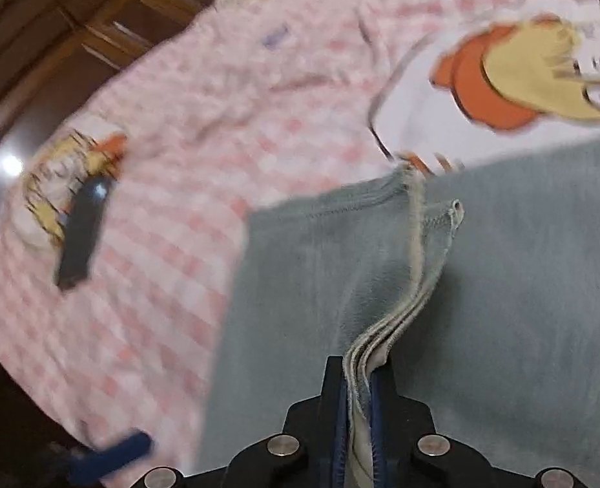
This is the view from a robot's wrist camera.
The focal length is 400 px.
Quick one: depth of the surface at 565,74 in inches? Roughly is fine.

7

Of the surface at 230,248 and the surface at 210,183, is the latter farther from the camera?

Yes.

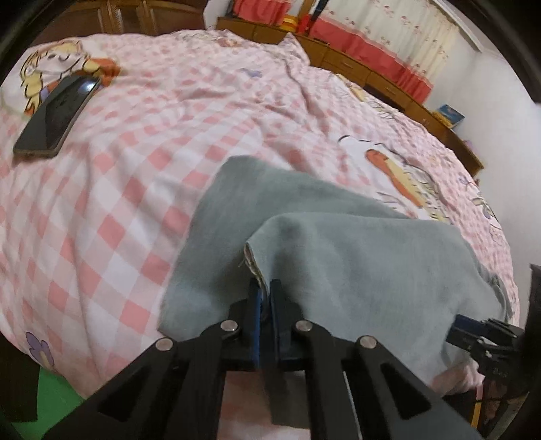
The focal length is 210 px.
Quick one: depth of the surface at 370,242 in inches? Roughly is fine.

6

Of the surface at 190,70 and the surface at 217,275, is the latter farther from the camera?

No.

